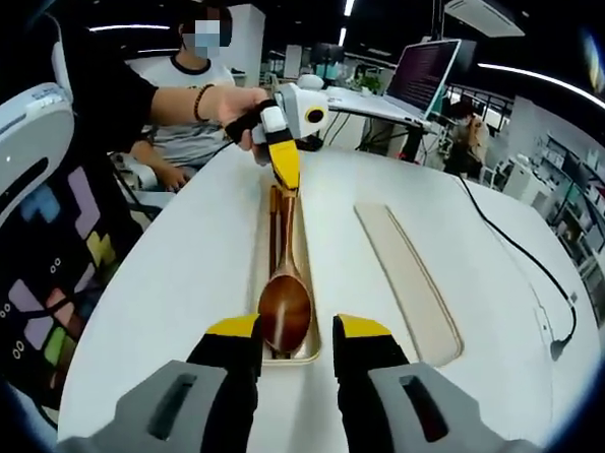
Which one is deeper in the image, the surface at x=398, y=107 or the surface at x=134, y=306? surface at x=398, y=107
distance camera the surface at x=283, y=60
Use centimetres. 329.5
Can you tell me which is farther away, the surface at x=472, y=249 or the surface at x=184, y=52? surface at x=184, y=52
Distance of the surface at x=356, y=113 from the lens (centimetres)? 39.6
The surface at x=339, y=261 is how far from the camera (centimetres)? 22.0
